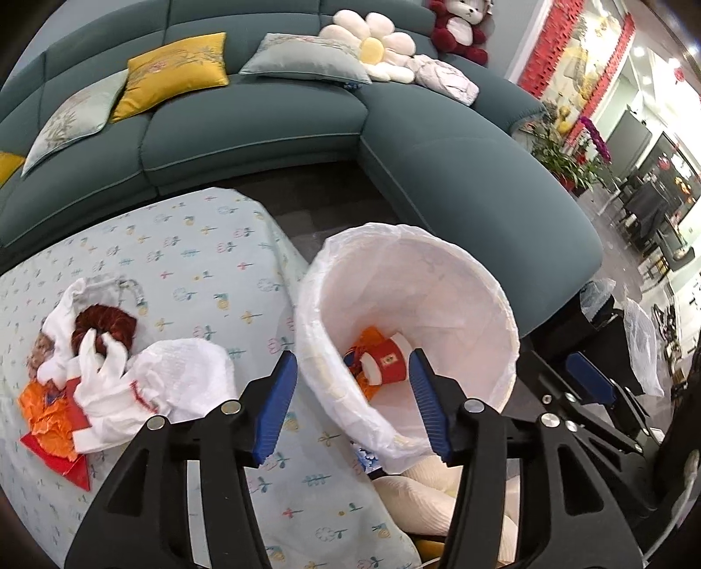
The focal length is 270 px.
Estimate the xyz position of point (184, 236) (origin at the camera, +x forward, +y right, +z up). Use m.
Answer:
(0.287, -0.208, 0.060)

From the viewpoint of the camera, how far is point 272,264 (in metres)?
0.292

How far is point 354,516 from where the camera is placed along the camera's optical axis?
0.554ft

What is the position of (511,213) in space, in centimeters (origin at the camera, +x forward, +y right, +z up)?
(52.2, 36.6, 16.3)

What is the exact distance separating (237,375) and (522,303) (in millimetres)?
496

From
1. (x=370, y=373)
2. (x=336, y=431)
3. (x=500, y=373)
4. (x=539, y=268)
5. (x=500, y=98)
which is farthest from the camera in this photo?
(x=500, y=98)

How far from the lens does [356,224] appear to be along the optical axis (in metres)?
0.974

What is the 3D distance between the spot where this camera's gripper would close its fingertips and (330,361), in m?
0.090

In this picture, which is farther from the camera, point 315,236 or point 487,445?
point 315,236

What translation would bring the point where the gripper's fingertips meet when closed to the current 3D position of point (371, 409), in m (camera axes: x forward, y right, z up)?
(0.073, 0.017, -0.067)

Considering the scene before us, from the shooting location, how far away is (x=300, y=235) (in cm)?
89.4

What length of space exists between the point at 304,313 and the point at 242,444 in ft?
0.535

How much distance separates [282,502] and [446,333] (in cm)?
31.6

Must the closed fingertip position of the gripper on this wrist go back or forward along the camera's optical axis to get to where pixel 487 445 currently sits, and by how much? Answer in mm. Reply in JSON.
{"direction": "back", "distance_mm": 73}

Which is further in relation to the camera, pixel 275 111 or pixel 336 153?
pixel 336 153

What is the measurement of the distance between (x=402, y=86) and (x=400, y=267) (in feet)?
3.299

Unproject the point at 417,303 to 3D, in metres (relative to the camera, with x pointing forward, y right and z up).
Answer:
(0.408, 0.102, -0.030)

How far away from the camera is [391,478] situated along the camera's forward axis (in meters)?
0.320

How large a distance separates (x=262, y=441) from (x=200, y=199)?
35.7cm

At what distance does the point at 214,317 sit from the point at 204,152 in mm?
579

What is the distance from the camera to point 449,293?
0.361 meters

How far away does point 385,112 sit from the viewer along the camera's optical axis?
715 millimetres

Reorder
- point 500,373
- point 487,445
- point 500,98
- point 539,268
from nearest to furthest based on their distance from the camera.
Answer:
point 487,445 < point 500,373 < point 539,268 < point 500,98

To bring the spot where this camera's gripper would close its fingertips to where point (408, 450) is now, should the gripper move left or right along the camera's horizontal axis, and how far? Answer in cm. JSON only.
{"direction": "right", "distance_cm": 4.5}

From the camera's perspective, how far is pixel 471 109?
3.108ft

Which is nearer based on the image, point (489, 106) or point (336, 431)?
point (336, 431)

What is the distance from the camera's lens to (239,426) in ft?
0.227
